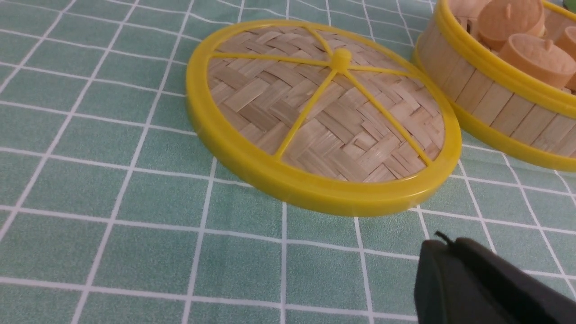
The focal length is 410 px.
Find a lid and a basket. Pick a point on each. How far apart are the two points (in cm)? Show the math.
Lid: pixel (321, 117), depth ≈ 27.7 cm
Basket: pixel (515, 111), depth ≈ 32.7 cm
Difference in the image plane ≈ 15.9 cm
Depth difference = 32.7 - 27.7 = 5.0 cm
Distance = √(difference in the image plane² + depth difference²) = √(15.9² + 5.0²) = 16.7 cm
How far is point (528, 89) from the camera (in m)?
0.31
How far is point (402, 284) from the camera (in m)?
0.23
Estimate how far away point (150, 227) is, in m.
0.22
